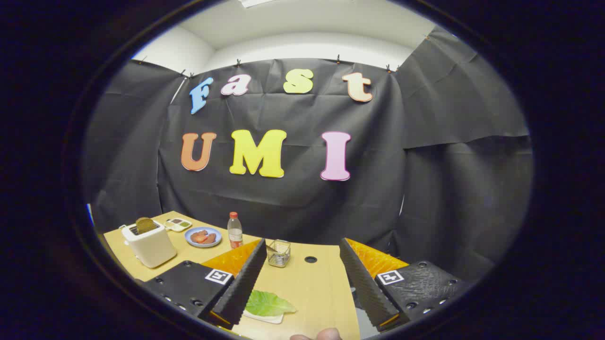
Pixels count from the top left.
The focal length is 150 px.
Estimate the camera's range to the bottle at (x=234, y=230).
52.7 centimetres
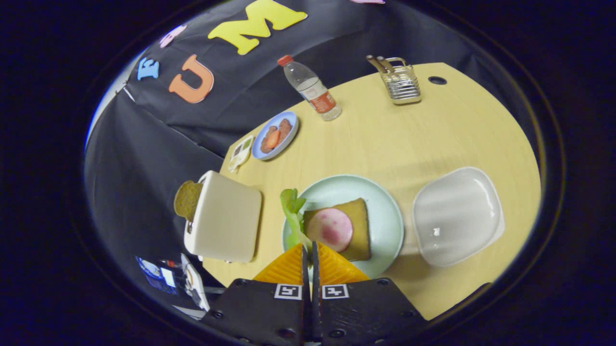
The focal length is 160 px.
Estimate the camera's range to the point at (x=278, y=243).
30.3 centimetres
